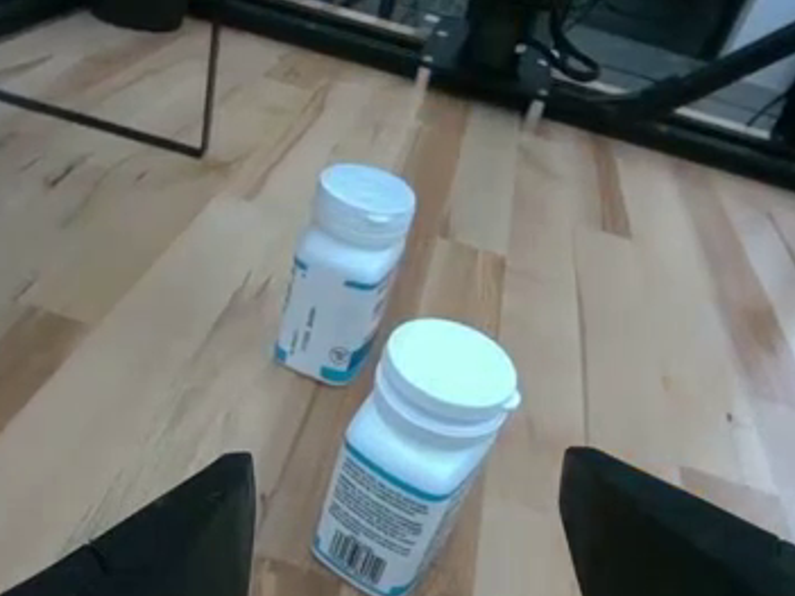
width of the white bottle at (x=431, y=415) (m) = 0.04
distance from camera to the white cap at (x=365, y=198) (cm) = 28
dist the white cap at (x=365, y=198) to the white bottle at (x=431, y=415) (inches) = 4
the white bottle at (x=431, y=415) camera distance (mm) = 201
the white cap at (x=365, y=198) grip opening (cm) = 4
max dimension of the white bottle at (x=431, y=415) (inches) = 4
